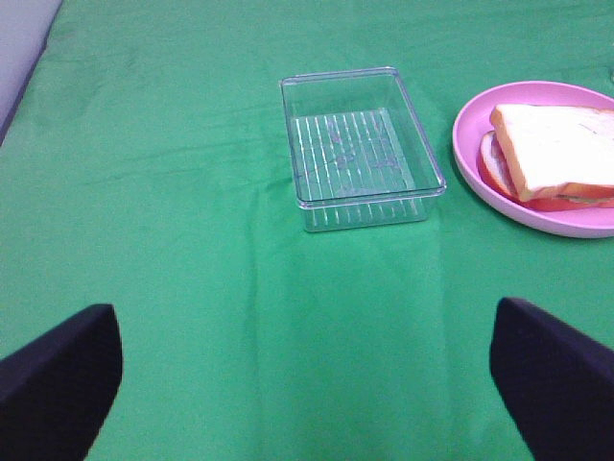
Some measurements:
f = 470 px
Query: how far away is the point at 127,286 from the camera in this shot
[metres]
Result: 0.41m
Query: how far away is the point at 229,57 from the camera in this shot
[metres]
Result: 0.64m
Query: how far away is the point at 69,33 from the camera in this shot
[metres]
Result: 0.69m
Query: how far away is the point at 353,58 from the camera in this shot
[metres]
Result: 0.63m
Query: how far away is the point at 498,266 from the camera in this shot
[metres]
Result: 0.42m
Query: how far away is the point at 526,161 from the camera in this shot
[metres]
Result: 0.46m
